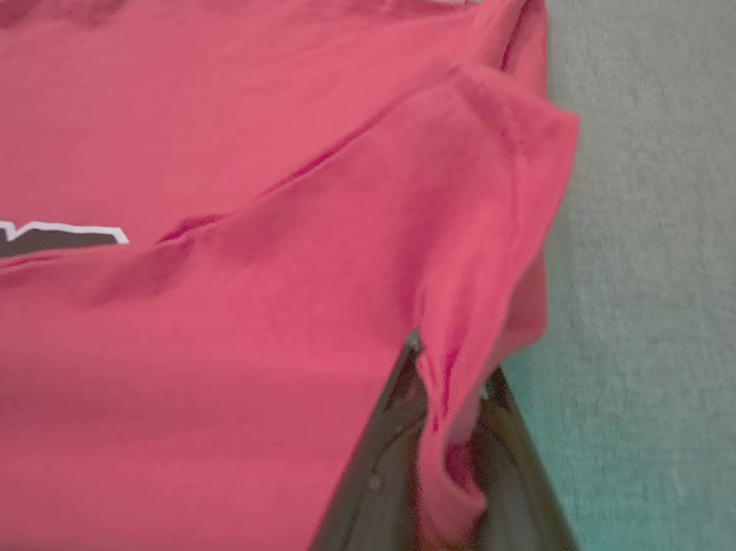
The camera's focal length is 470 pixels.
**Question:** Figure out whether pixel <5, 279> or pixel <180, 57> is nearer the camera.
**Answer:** Between pixel <180, 57> and pixel <5, 279>, the one more in the foreground is pixel <5, 279>.

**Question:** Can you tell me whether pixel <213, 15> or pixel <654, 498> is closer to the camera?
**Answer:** In the comparison between pixel <213, 15> and pixel <654, 498>, the closer to the camera is pixel <654, 498>.

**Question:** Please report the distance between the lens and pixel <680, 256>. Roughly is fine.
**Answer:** Pixel <680, 256> sits 138 millimeters from the camera.

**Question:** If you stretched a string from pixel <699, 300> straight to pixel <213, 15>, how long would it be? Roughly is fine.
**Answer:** In the real scene, pixel <699, 300> and pixel <213, 15> are separated by 219 millimeters, point to point.

